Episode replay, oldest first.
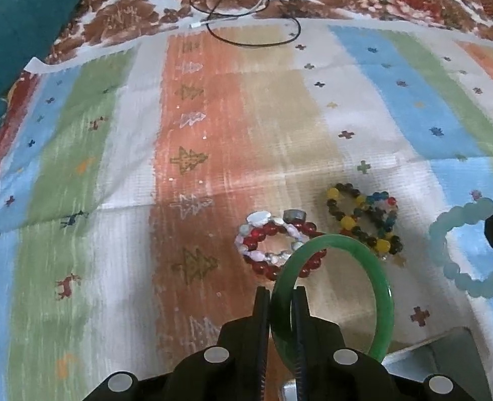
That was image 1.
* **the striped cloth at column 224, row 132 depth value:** 37 cm
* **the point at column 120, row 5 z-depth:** 64 cm
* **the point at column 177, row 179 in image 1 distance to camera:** 33 cm
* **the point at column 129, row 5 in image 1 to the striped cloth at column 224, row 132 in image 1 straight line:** 57 cm
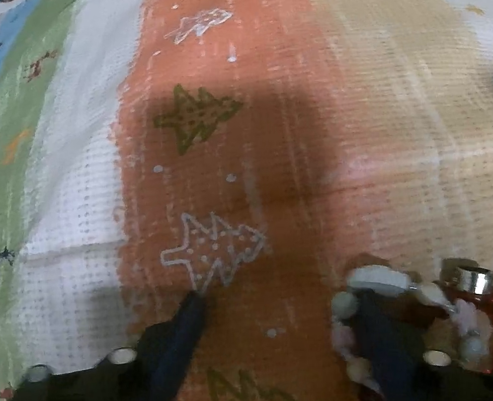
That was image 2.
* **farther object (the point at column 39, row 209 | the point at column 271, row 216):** the point at column 39, row 209
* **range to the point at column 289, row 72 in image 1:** 44 cm
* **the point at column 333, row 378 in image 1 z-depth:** 7 cm
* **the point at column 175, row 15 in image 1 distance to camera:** 60 cm
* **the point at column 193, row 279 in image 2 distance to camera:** 11 cm
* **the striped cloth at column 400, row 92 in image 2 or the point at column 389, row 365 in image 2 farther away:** the striped cloth at column 400, row 92 in image 2
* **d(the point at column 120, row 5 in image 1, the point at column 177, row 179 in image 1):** 64 cm
